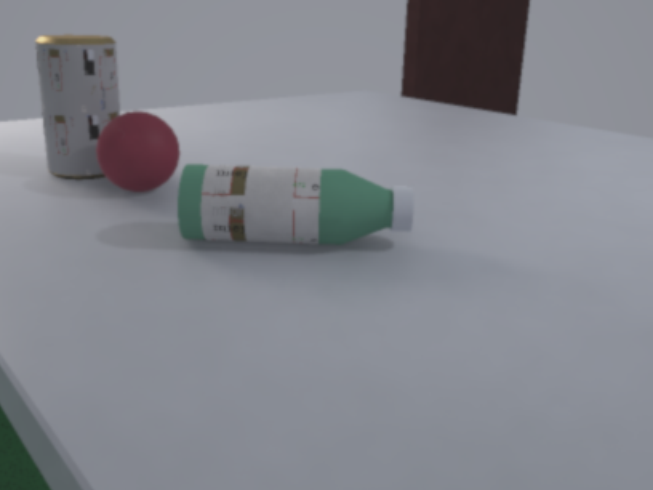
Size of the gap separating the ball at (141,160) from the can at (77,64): 2.1 cm
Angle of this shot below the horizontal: 21 degrees
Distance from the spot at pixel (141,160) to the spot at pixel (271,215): 15.1 cm
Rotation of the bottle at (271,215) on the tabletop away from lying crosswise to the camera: 1 degree
